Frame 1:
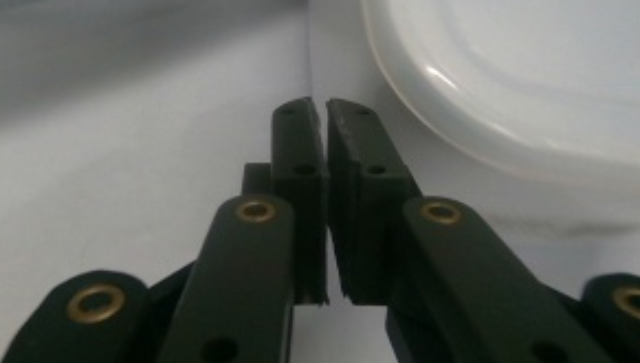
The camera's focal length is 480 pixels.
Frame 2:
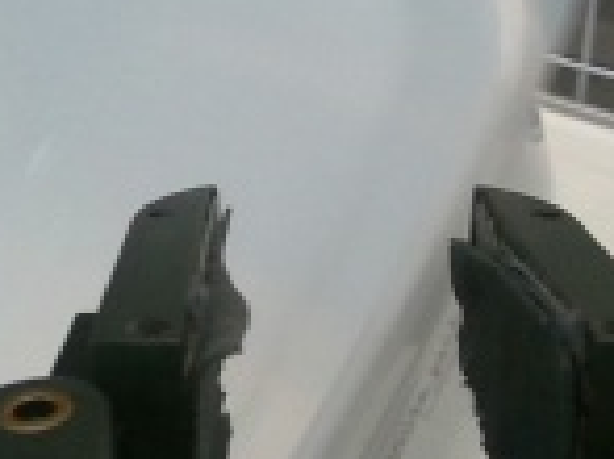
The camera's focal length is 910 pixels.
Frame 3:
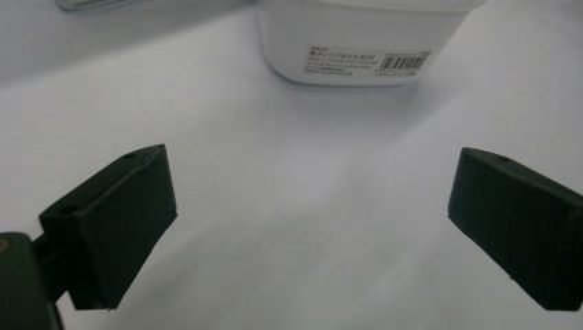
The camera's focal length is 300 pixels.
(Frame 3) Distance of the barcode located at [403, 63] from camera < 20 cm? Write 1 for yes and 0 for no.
1
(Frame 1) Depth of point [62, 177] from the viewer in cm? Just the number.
12
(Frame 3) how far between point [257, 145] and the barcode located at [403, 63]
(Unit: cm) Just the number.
9
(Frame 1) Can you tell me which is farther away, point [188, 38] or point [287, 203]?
point [188, 38]
